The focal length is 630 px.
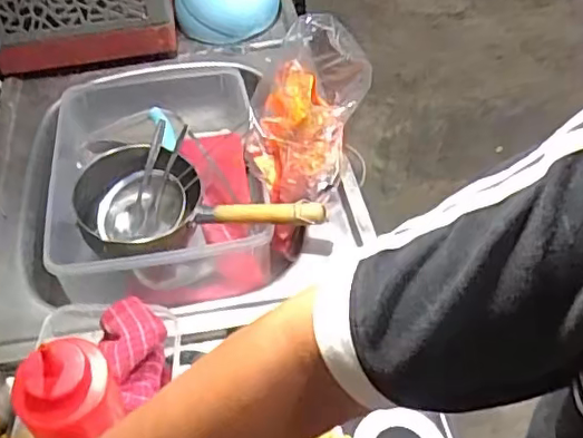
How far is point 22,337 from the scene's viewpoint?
0.682 m

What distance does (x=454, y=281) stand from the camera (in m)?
0.276

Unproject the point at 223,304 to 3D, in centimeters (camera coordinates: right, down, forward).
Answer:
(-7.7, 9.6, 71.0)

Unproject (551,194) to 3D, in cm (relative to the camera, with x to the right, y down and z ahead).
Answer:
(10.1, -1.0, 25.7)

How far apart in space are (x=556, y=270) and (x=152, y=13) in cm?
79.6

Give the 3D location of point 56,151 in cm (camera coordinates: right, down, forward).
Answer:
(-35.1, -10.1, 91.1)

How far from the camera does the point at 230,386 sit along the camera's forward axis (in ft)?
1.085

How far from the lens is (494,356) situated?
0.923ft

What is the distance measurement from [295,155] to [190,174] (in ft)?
0.454

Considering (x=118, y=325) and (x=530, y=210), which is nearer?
(x=530, y=210)

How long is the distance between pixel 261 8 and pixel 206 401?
0.814m

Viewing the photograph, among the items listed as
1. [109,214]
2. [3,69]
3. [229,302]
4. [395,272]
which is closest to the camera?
[395,272]

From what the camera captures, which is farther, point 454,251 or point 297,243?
point 297,243

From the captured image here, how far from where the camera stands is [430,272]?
0.286 metres

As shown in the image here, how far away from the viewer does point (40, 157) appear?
87.2 cm

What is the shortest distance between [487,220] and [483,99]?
190.3 cm

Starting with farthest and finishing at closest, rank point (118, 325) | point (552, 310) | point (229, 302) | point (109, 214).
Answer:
point (109, 214) → point (229, 302) → point (118, 325) → point (552, 310)

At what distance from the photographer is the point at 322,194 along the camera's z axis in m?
0.790

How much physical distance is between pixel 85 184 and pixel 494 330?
695 mm

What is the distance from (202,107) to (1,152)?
0.308 metres

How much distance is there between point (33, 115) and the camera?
0.906 metres

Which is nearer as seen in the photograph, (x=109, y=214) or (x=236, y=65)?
(x=109, y=214)

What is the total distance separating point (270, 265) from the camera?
83.2 centimetres
